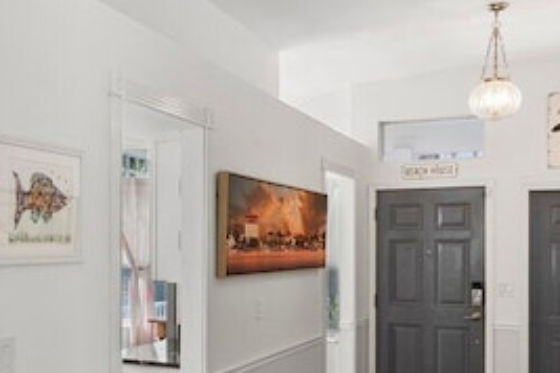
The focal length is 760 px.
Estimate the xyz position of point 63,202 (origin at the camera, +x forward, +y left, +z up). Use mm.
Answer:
(2468, 716, -50)

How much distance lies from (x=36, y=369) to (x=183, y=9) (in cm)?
263

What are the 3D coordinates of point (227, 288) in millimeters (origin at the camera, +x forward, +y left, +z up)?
(3860, 270, -519)

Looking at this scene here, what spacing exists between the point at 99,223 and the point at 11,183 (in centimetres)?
52

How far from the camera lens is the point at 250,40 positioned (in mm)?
5363

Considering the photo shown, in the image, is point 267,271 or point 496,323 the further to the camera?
point 496,323

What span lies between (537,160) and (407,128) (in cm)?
109

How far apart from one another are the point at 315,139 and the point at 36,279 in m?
3.27

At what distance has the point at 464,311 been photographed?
6640 mm

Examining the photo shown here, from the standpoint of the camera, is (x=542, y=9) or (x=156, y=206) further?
(x=542, y=9)

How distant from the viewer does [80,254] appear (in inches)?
101

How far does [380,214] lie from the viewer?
691cm

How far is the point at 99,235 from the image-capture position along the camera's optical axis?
8.83 feet

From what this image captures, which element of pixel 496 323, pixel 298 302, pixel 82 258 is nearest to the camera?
pixel 82 258

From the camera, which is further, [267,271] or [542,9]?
[542,9]

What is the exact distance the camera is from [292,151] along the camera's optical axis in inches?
192

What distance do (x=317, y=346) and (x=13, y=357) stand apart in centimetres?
329

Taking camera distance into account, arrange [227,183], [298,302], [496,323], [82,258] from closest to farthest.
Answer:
1. [82,258]
2. [227,183]
3. [298,302]
4. [496,323]

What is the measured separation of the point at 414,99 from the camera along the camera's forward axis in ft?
22.6

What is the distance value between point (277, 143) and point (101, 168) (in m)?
2.01

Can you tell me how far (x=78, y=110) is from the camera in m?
2.61

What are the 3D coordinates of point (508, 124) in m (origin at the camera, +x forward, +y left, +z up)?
(6.67, -1.82, 0.48)

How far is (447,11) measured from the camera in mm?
5185
